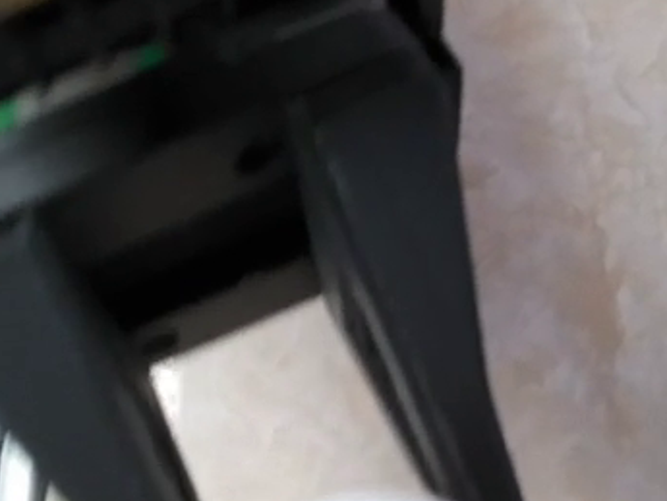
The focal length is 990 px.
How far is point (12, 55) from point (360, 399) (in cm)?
23.3

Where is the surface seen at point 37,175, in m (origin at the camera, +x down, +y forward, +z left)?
(-0.010, 0.127, 0.039)

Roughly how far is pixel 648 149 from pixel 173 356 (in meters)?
0.223

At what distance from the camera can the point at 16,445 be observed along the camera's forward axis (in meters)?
0.120

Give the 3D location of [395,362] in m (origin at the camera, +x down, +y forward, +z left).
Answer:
(0.015, 0.130, -0.008)

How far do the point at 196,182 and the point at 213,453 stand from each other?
190mm

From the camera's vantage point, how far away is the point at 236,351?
32.7 centimetres

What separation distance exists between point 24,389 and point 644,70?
0.298 meters

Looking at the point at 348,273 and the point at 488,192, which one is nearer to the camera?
the point at 348,273

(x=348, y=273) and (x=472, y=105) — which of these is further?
(x=472, y=105)

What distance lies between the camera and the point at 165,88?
0.434 ft

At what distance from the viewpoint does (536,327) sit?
31.9 centimetres

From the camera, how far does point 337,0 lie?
14.3 cm

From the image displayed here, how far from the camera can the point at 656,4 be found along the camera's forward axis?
14.66 inches

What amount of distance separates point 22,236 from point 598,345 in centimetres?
23.1

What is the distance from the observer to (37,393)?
4.76 inches

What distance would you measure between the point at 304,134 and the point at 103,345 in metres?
0.039

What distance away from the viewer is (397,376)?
13.2 centimetres

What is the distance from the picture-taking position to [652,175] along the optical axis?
0.339 metres

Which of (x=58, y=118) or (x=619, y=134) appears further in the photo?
(x=619, y=134)

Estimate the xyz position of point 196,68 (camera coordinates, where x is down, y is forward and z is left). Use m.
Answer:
(-0.025, 0.134, 0.019)
